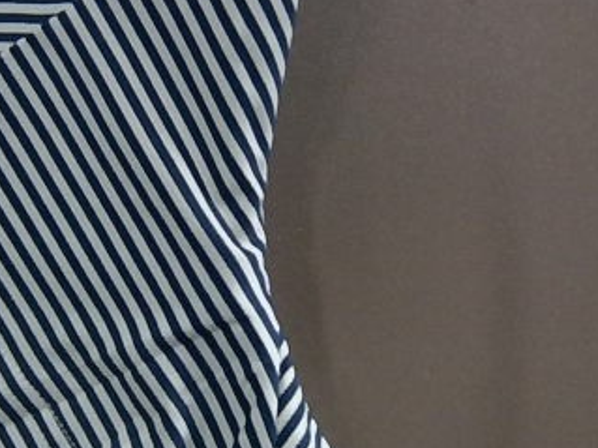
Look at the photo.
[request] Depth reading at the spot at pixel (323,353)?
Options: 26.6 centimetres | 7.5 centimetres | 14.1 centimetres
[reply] 26.6 centimetres
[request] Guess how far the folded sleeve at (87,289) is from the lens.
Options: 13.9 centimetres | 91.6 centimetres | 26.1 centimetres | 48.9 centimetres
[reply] 26.1 centimetres
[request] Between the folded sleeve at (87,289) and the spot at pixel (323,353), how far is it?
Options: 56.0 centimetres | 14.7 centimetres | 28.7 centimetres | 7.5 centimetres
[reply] 7.5 centimetres
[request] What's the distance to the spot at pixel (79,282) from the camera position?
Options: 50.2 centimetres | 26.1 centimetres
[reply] 26.1 centimetres
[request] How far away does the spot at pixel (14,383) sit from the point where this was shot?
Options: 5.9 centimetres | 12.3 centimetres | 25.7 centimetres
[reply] 25.7 centimetres
